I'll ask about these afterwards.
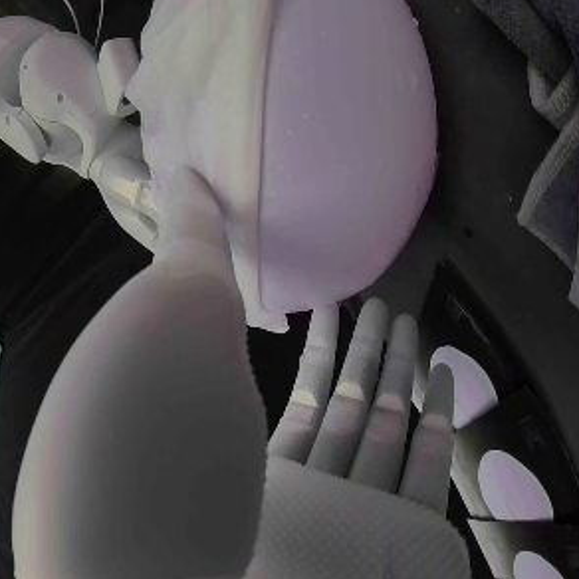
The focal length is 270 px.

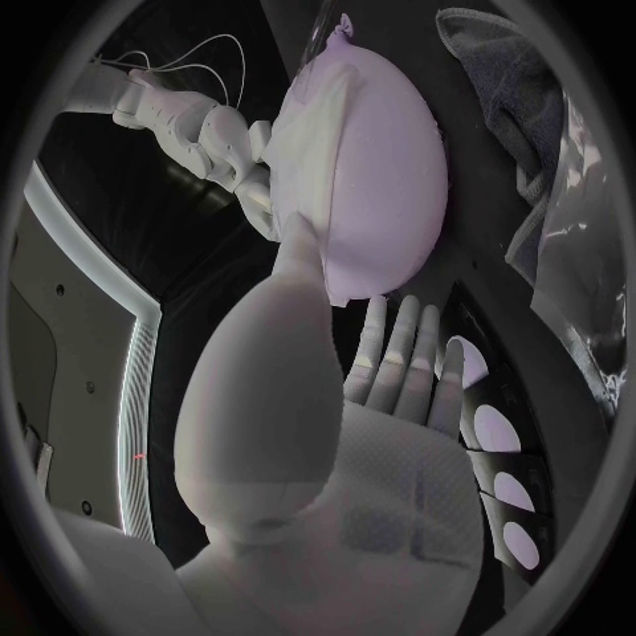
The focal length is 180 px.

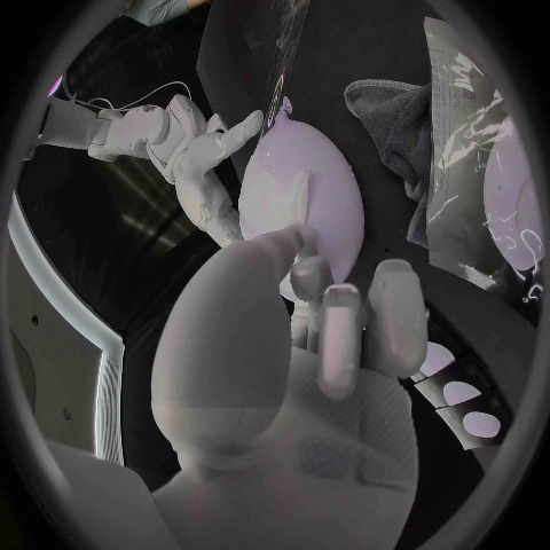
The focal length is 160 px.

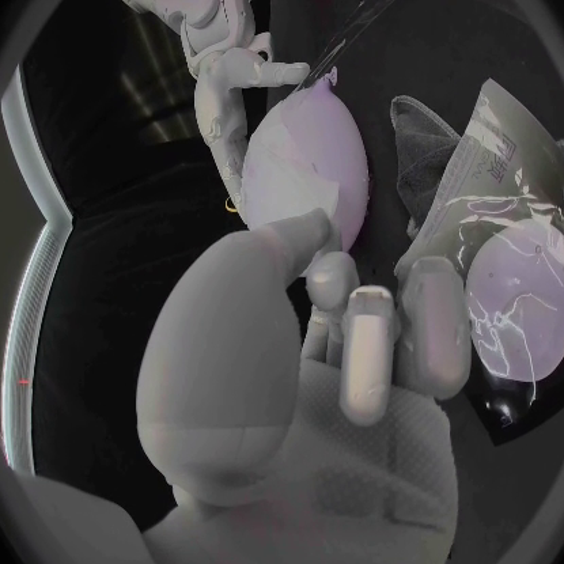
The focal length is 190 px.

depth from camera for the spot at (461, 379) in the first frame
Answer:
7.5 inches
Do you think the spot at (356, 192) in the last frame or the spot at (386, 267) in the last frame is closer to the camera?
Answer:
The spot at (356, 192) in the last frame
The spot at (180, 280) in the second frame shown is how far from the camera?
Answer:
47.8 inches
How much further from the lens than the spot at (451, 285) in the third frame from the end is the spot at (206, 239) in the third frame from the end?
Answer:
36.6 inches
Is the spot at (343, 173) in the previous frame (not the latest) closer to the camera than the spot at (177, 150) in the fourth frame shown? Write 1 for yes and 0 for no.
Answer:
1
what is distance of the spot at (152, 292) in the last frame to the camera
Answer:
29.3 inches
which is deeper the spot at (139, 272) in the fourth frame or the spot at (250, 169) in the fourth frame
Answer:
The spot at (139, 272) in the fourth frame
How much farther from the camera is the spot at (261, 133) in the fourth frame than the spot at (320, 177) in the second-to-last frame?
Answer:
1.3 inches
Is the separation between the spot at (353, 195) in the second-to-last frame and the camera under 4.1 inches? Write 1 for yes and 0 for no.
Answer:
0
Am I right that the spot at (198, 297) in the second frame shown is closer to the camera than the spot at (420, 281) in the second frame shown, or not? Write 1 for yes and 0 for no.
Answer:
0
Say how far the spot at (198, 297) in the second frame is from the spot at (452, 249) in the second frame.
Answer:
54.8 inches
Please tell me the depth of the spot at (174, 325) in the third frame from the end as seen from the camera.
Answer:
44.4 inches
